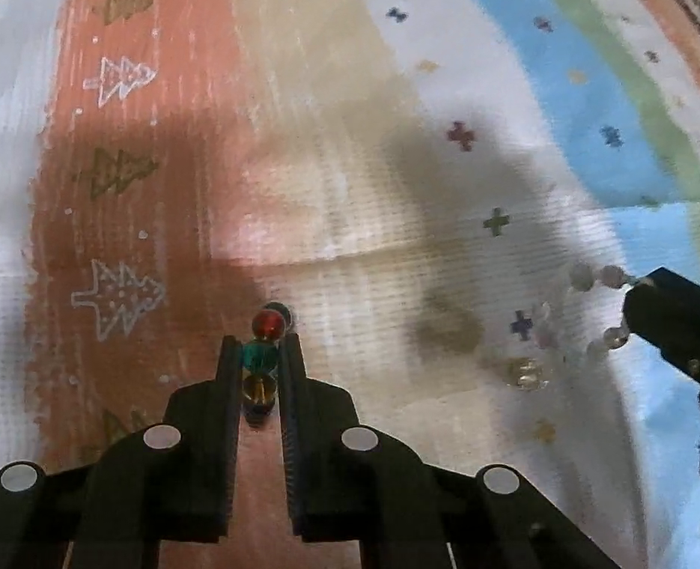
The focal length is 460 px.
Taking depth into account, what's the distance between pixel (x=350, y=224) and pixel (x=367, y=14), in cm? 16.4
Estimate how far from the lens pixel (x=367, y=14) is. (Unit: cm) 27.5
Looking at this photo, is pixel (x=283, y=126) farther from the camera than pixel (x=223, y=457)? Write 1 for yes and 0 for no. 1
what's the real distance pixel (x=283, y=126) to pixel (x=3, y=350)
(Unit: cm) 17.5
